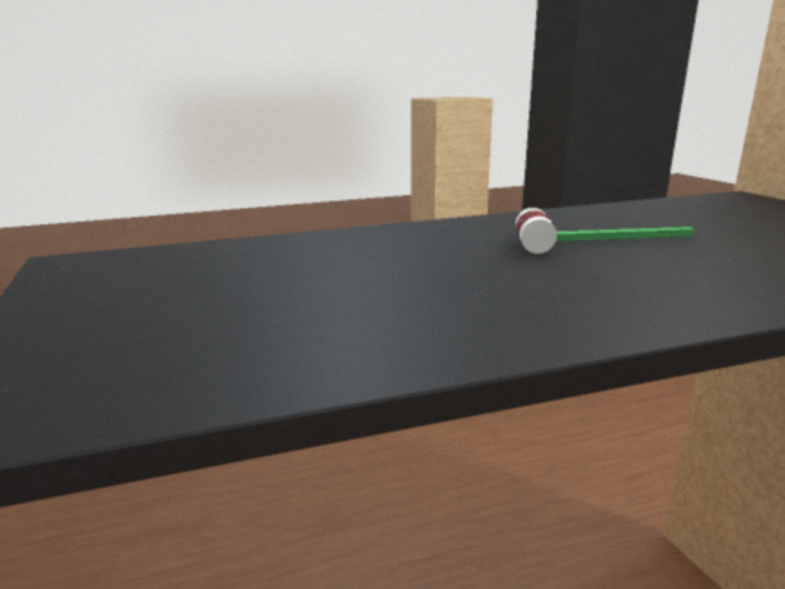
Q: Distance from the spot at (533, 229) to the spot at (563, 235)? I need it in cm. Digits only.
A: 8
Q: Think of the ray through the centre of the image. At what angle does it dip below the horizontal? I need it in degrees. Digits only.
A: 20
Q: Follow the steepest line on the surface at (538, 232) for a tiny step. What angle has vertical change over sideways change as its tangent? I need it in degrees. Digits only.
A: 90
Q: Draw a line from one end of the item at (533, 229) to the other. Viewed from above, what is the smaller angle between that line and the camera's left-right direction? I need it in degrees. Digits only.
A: 86
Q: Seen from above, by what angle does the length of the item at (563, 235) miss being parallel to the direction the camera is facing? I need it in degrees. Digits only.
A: 85
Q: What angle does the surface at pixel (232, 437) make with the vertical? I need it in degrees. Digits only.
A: 0
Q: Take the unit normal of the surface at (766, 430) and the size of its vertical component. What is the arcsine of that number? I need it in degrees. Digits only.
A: 0
